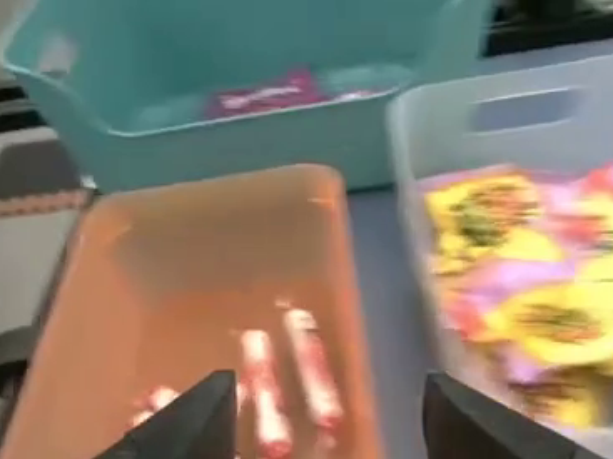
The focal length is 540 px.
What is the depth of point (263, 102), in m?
0.419
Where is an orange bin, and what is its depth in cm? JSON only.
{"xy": [192, 251], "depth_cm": 29.0}
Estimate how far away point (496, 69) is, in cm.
42.0
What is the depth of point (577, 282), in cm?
20.7
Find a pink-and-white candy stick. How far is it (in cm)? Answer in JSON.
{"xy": [301, 326], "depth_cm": 26.6}
